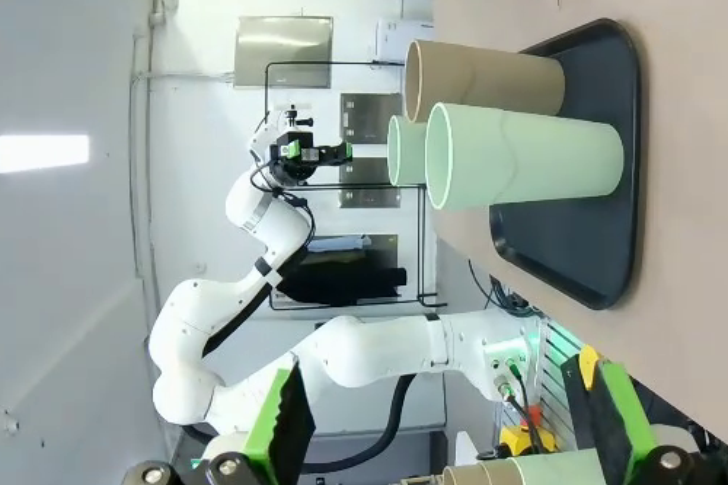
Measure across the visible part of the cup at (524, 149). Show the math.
True span ≈ 7.0 cm
Edges: (524, 114), (524, 200)
Span in the image = 200 - 114 = 86 px
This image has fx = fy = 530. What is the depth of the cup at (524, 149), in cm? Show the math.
Depth = focal length · true span / span in the image = 530 · 7.0 / 86 = 43.1 cm
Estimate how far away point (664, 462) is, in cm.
8.8
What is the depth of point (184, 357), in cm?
87.4
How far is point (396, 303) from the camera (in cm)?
433.8
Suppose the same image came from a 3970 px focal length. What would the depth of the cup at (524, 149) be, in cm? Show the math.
Depth = focal length · true span / span in the image = 3970 · 7.0 / 86 = 323.1 cm
